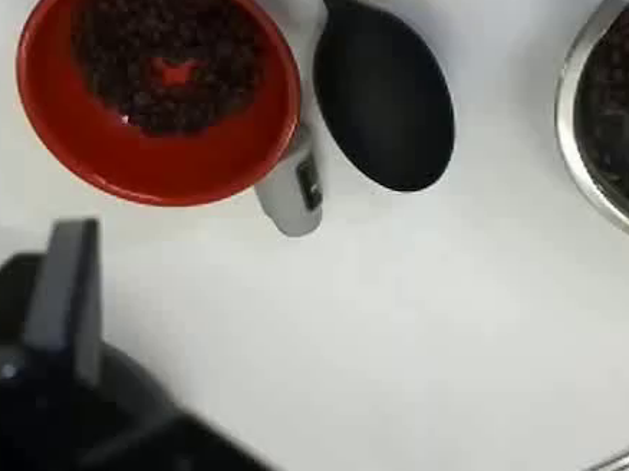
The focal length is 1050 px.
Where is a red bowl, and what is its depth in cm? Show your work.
Position in the image: (162, 171)
Edges: (17, 82), (299, 82)
Size in pixels = 299 - 17 = 282 px
True size: about 16.4 cm
Depth = focal length * true size / size in pixels = 1050 * 16.4 / 282 = 61.1 cm
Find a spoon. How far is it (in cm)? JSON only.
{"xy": [379, 82], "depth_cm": 58.4}
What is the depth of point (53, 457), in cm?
10.1
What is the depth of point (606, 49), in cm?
51.9
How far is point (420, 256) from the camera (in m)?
0.687
